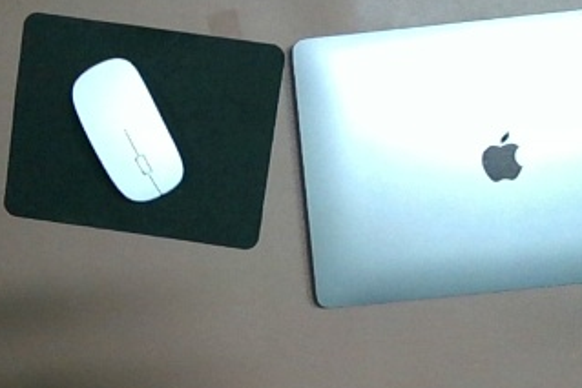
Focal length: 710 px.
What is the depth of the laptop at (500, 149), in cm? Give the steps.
Real size ≈ 21.0 cm
Opposite edges: (488, 20), (515, 289)
Size in pixels = sqrt((515 - 488)^2 + (289 - 20)^2) = 270 px
Distance from the camera = focal length * real size / size in pixels = 710 * 21.0 / 270 = 55.2 cm
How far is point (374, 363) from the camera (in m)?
0.57
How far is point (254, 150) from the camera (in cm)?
55.7
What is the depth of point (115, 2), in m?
0.55
